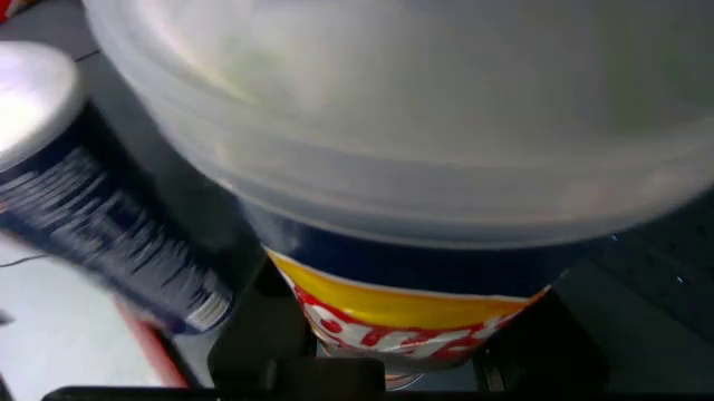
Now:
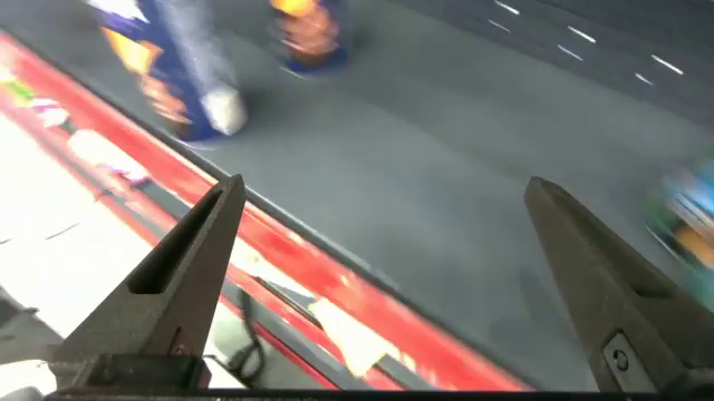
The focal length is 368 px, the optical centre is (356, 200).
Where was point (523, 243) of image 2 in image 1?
out of view
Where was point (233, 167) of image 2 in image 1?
out of view
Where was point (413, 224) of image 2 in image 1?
out of view
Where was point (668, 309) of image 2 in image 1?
on the gripper
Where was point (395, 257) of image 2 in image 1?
out of view
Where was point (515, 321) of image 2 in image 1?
out of view
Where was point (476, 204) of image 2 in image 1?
out of view
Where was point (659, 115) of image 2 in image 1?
out of view
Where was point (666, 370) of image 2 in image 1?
on the gripper
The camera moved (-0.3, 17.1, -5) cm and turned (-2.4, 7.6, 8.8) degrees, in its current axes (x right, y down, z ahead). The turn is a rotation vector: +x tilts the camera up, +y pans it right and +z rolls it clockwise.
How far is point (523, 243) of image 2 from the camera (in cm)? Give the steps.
Same point in image 1: out of view, so can't triangulate
Depth ≈ 25.1 cm
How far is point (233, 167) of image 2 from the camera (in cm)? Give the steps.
Same point in image 1: out of view, so can't triangulate
Depth ≈ 28.4 cm
